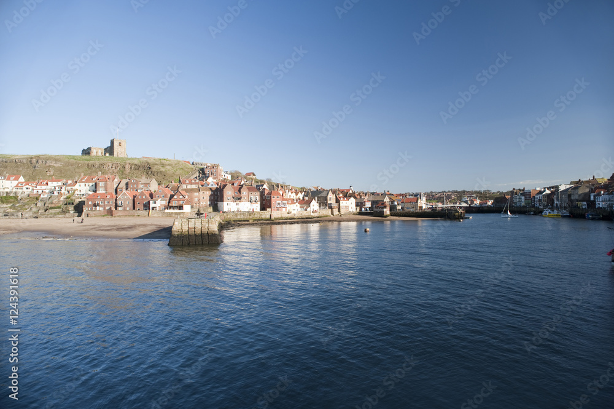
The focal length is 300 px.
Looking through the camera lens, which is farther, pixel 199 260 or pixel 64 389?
pixel 199 260

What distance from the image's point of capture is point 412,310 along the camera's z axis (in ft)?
63.9

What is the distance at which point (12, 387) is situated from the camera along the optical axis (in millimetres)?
11555

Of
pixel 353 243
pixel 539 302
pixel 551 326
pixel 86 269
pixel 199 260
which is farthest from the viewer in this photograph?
pixel 353 243

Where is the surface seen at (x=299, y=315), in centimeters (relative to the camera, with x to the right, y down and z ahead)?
(-43, 684, 1861)

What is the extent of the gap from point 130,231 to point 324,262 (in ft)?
157

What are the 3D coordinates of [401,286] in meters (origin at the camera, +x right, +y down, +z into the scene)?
(7.76, 6.77, 24.88)

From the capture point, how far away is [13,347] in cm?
1447

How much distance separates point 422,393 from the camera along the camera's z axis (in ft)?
37.0

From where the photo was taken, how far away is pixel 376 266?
108 ft

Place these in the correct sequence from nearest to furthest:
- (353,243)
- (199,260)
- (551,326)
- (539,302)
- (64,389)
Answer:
(64,389) < (551,326) < (539,302) < (199,260) < (353,243)

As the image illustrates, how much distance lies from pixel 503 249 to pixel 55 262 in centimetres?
5768

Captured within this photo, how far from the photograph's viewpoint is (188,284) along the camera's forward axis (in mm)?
25578

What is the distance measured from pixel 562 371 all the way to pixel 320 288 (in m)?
15.5

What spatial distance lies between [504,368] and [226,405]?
1144 cm

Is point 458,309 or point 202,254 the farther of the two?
point 202,254

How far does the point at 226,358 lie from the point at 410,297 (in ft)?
46.2

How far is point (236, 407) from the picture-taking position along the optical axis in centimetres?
1042

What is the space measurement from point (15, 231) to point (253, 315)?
237 feet

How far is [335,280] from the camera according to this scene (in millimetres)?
27359

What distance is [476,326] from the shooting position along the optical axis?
17000mm

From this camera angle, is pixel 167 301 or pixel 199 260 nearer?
pixel 167 301

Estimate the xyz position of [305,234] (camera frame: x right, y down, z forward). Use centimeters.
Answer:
(-35, 668, 6844)
